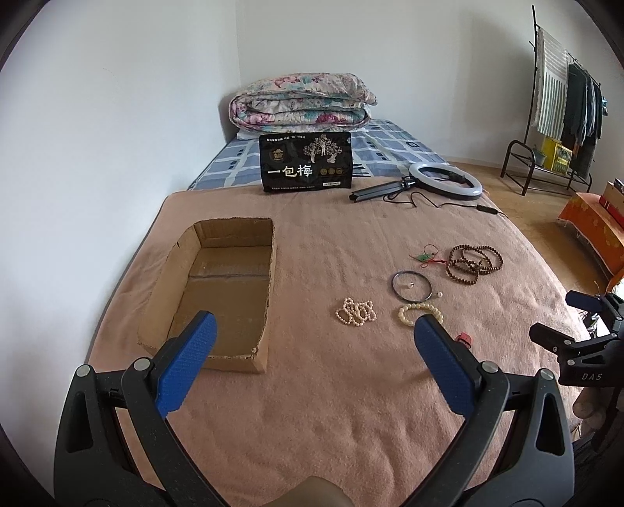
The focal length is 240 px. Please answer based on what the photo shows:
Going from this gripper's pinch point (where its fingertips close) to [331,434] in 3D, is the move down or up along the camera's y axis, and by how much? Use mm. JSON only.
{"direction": "down", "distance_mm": 177}

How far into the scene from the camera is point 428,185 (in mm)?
613

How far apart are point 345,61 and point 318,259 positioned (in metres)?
1.515

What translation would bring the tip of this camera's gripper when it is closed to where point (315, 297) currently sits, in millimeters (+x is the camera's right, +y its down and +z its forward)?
(4, 44, 230)

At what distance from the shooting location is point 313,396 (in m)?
0.247

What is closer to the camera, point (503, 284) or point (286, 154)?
point (503, 284)

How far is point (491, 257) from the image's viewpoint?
40.5 cm

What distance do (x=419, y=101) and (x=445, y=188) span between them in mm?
1304

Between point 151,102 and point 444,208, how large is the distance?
0.846 meters

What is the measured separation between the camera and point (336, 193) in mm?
610

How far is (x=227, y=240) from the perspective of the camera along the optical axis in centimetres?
44.2

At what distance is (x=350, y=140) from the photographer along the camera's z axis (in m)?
0.575

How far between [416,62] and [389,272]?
169.4cm

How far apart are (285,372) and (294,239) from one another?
26.4cm

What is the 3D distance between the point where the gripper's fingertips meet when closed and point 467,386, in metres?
0.090

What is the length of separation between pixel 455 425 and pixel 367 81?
1779 mm

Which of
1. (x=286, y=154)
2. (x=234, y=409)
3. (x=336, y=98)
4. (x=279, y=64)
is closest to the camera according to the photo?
(x=234, y=409)

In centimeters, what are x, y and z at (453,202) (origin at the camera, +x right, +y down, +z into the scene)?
(38.5, -11.8, 57.2)

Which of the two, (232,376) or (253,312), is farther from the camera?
(253,312)

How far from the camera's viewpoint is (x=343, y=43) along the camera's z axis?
116.3 centimetres

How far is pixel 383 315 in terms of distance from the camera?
331 mm

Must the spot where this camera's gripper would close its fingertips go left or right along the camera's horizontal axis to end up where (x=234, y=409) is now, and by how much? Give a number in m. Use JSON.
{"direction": "left", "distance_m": 0.094}

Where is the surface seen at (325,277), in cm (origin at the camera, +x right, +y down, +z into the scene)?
(2.0, 5.2, 39.3)

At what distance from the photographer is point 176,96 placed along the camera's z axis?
59.4 cm

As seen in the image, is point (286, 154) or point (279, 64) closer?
point (286, 154)

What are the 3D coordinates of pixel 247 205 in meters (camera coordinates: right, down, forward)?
(-0.163, -0.101, 0.577)

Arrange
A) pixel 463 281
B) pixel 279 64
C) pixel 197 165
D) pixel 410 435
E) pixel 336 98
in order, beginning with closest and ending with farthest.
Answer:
pixel 410 435
pixel 463 281
pixel 197 165
pixel 336 98
pixel 279 64
